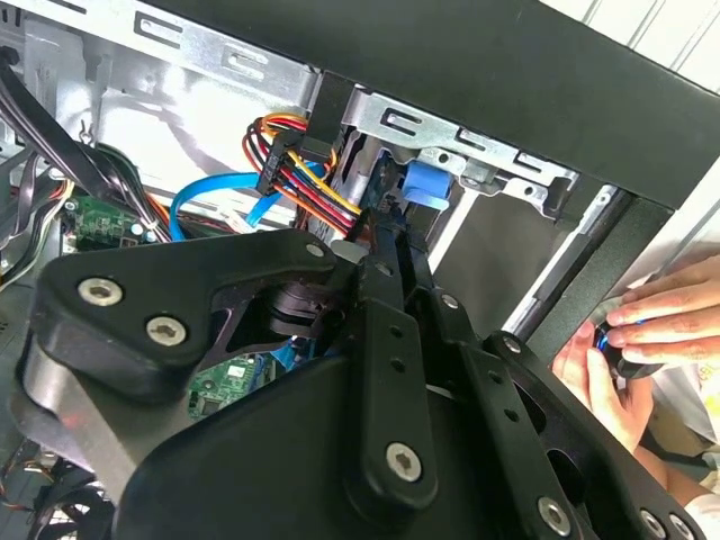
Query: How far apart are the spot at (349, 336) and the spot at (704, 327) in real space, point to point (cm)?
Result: 37.3 cm.
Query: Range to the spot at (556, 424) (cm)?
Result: 10.0 cm.
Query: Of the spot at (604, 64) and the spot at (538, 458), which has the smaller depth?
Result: The spot at (538, 458).
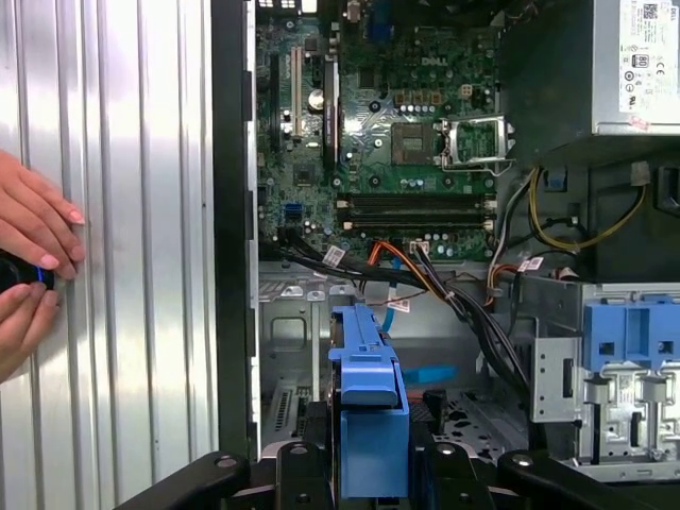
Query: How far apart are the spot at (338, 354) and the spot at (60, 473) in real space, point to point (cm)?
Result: 45.4 cm.
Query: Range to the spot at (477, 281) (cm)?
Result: 44.3 cm.
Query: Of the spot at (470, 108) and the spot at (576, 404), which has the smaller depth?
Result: The spot at (576, 404).
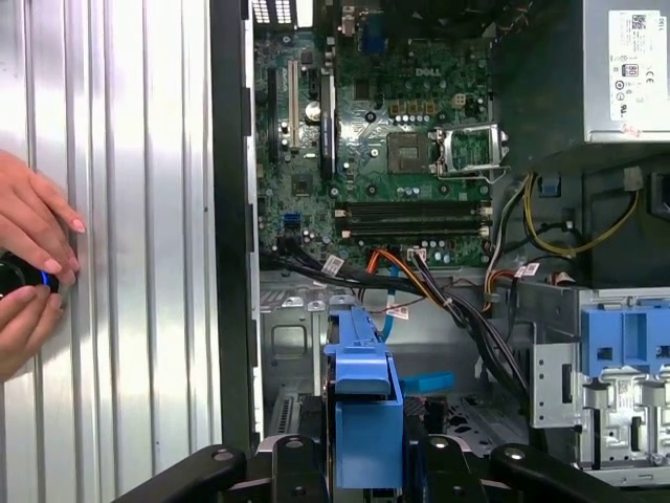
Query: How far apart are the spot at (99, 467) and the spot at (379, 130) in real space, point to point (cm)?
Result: 46.4 cm.
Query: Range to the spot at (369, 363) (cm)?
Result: 13.6 cm.
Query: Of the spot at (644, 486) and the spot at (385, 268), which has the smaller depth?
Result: The spot at (644, 486).
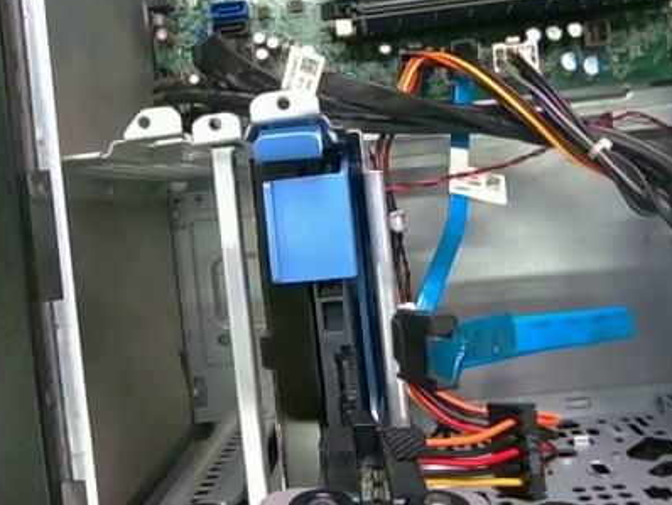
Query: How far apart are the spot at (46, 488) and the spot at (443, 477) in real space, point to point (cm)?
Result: 9.7 cm.
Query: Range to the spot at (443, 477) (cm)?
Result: 17.4 cm.
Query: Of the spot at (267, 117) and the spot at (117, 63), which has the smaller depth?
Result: The spot at (267, 117).
